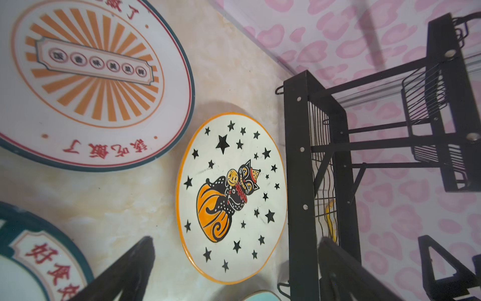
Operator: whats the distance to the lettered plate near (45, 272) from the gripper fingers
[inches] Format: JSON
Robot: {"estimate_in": 5.4}
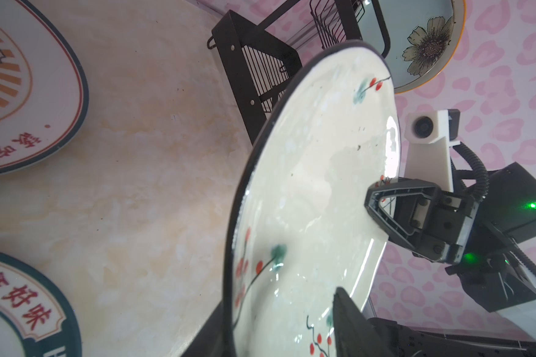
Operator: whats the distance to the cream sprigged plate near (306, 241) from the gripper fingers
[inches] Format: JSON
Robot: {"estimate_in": 1.4}
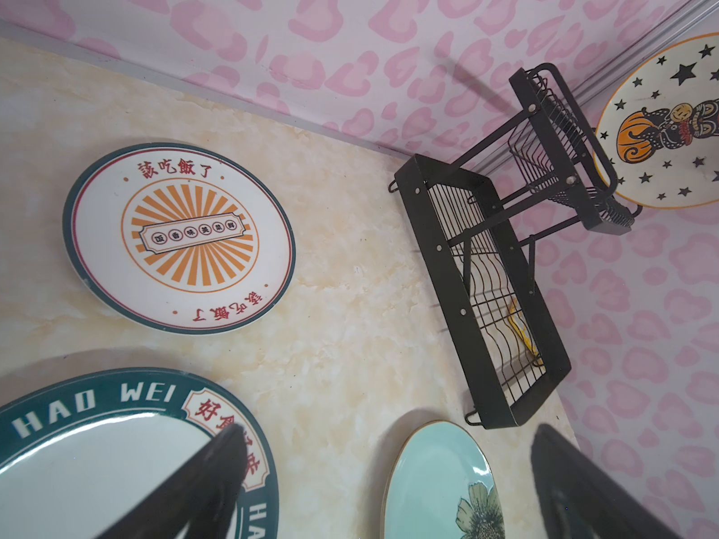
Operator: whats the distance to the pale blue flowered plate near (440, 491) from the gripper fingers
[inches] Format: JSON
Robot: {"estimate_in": 13.5}
